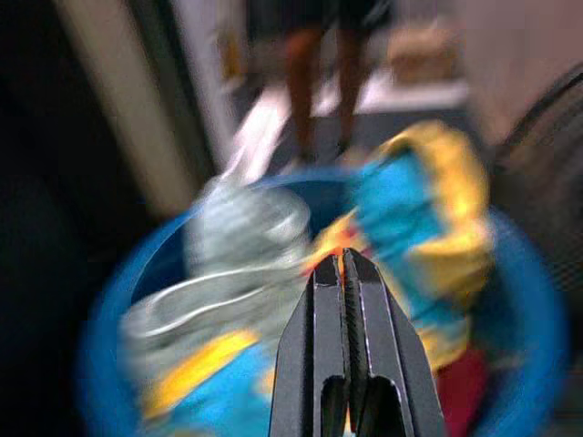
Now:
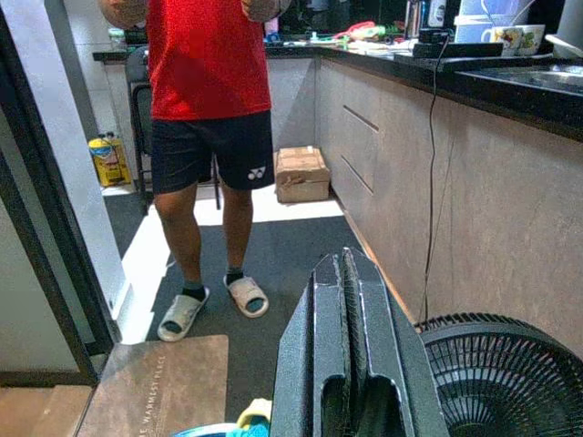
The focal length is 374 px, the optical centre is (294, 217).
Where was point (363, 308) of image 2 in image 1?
on the gripper
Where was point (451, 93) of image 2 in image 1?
out of view
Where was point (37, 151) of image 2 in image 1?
out of view
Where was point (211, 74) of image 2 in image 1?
out of view
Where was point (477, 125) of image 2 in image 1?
out of view
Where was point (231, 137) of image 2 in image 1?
out of view
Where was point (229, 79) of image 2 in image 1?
out of view
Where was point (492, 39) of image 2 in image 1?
out of view
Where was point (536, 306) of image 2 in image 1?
out of view
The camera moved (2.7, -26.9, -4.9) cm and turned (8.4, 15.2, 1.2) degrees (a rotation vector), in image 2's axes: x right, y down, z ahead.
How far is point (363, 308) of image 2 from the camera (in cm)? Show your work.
In image 1: it moves with the camera, so can't triangulate
Depth by eye ≈ 8.1 cm
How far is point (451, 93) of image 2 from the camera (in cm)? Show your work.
In image 1: out of view, so can't triangulate
Depth by eye ≈ 90.4 cm
